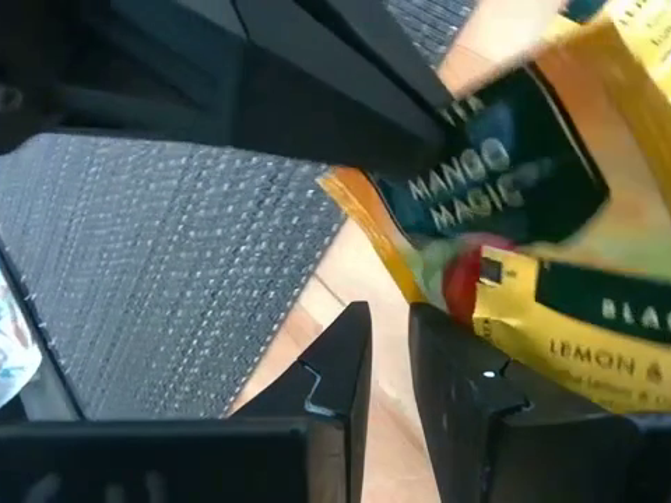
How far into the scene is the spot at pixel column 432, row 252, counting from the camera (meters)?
0.093 meters from the camera.
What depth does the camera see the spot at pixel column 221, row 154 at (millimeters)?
I'd say 173 millimeters.
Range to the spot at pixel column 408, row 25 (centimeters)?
About 12.4 centimeters.
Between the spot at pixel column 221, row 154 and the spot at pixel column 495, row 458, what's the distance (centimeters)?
Just about 14.5 centimeters.
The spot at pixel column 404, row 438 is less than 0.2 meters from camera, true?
yep
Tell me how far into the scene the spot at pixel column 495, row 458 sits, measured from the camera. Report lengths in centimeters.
The camera is 6.0 centimeters from the spot at pixel column 495, row 458.
